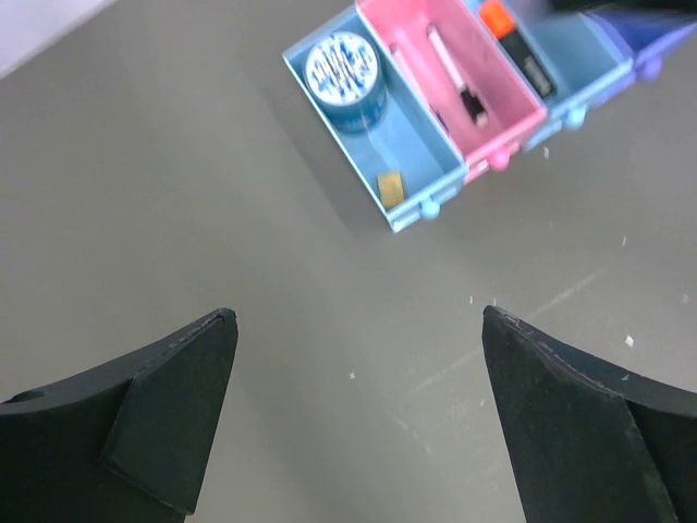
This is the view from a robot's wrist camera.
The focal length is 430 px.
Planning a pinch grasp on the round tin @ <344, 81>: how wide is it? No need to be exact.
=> I'd put it at 6 centimeters.
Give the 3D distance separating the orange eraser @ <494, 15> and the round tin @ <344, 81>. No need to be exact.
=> approx 17 centimeters
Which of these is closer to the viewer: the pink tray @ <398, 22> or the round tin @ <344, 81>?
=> The round tin sits closer.
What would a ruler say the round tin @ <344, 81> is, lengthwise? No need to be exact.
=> 8 centimeters, roughly.
